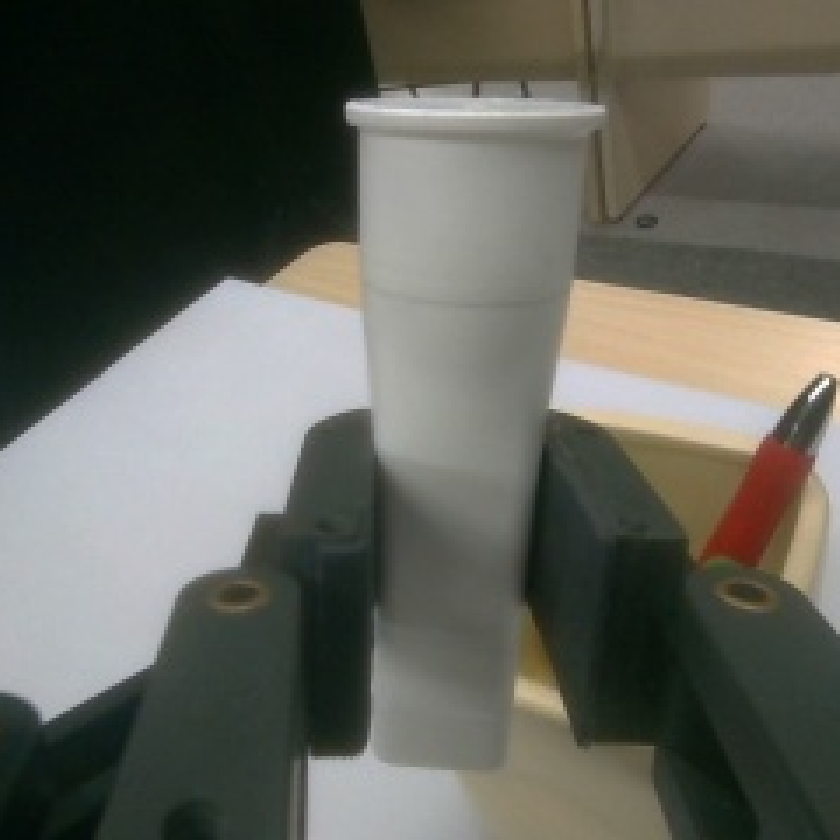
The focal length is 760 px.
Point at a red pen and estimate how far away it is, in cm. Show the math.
Location: (768, 477)
Edges: (754, 461), (803, 488)
Apparent span = sqrt((803 - 754)**2 + (488 - 461)**2) = 56 px
Actual span ~ 1.1 cm
Distance = focal length * actual span / apparent span = 760 * 1.1 / 56 = 14.9 cm
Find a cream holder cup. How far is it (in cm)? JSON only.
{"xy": [684, 463], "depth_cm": 19.3}
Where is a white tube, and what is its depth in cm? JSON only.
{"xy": [467, 421], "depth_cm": 8.2}
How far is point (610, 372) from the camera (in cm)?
38.2
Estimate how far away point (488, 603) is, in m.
0.092
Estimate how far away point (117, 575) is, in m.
0.362
